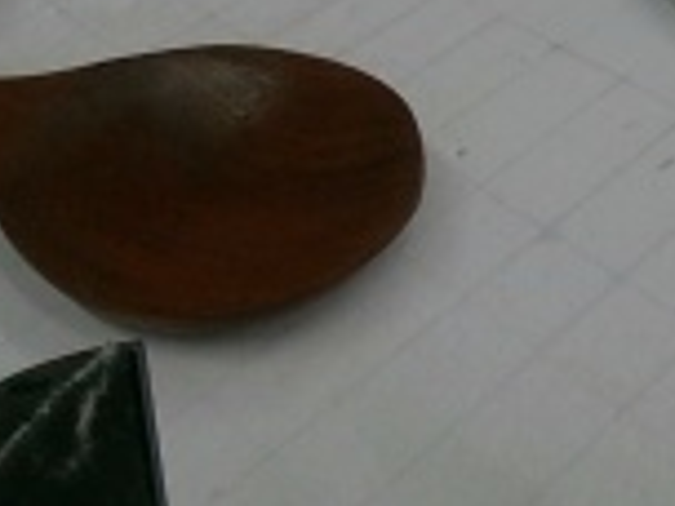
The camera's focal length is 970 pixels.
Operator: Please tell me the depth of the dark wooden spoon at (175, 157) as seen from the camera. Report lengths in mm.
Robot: 211
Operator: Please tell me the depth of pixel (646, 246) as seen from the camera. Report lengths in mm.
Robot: 185
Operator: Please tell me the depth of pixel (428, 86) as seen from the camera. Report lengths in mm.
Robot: 231
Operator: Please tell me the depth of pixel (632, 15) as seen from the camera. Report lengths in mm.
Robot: 237
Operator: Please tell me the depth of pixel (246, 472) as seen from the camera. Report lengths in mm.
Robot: 168
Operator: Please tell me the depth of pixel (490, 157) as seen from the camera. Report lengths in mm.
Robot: 211
